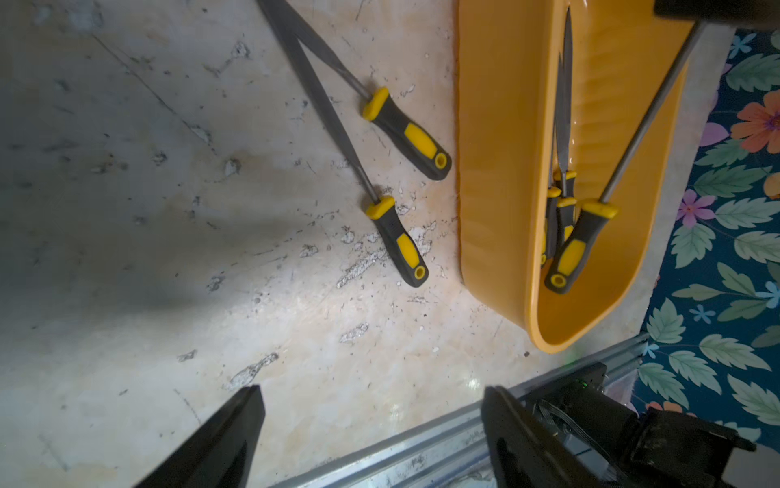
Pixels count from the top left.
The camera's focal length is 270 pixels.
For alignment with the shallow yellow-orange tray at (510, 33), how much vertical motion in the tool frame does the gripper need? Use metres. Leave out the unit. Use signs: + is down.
-0.114

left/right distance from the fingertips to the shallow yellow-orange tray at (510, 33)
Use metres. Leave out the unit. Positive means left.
-0.064

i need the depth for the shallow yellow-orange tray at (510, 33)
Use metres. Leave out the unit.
0.132

